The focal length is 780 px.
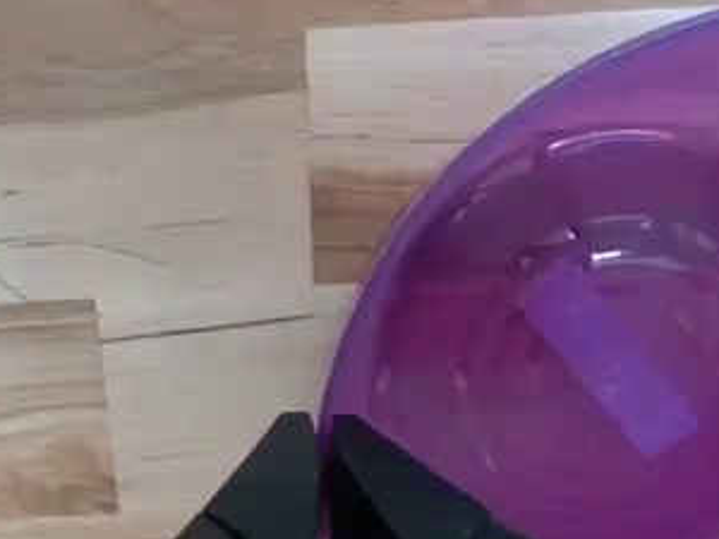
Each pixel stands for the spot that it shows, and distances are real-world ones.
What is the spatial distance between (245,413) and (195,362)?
0.014 metres

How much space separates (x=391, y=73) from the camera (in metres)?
0.139

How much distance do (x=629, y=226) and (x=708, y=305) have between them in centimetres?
2.3

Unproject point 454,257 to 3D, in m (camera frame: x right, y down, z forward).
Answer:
(0.016, -0.002, 0.143)

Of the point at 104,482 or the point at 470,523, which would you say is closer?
the point at 470,523

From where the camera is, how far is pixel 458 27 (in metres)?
0.139

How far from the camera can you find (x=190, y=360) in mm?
145

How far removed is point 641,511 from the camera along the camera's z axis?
6.18 inches

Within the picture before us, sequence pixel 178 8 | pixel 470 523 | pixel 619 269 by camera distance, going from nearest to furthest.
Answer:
pixel 470 523 → pixel 178 8 → pixel 619 269

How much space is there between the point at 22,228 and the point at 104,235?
15 mm

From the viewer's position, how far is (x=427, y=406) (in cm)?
14.6

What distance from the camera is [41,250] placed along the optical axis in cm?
13.5

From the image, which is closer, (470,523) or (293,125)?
(470,523)

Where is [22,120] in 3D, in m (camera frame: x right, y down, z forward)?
(-0.059, -0.026, 0.130)

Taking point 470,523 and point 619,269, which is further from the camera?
point 619,269

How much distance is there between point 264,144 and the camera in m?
0.138

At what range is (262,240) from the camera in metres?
0.142

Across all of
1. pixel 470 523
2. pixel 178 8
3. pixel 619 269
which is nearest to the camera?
pixel 470 523

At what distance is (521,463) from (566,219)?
4.7 cm

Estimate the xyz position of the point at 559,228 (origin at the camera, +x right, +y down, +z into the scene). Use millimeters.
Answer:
(35, -7, 146)

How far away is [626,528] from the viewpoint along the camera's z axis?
0.157 m

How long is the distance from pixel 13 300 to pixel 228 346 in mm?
41

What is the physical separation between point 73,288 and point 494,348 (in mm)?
79
